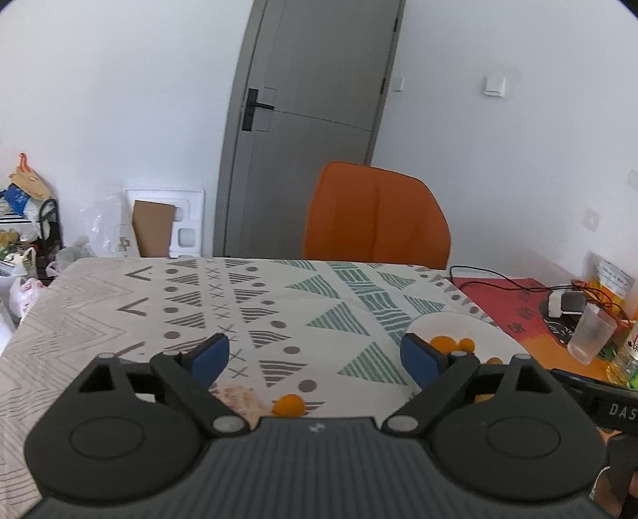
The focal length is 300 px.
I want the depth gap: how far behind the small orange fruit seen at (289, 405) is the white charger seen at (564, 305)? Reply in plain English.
Something like 0.28 m.
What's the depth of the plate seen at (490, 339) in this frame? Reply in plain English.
About 0.35 m.
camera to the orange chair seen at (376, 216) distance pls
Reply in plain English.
I'd say 0.84 m.
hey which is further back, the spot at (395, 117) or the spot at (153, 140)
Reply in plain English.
The more distant is the spot at (395, 117).
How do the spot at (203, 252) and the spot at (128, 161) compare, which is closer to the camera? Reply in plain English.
The spot at (128, 161) is the nearer one.
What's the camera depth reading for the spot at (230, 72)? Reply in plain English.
It's about 1.25 m away.
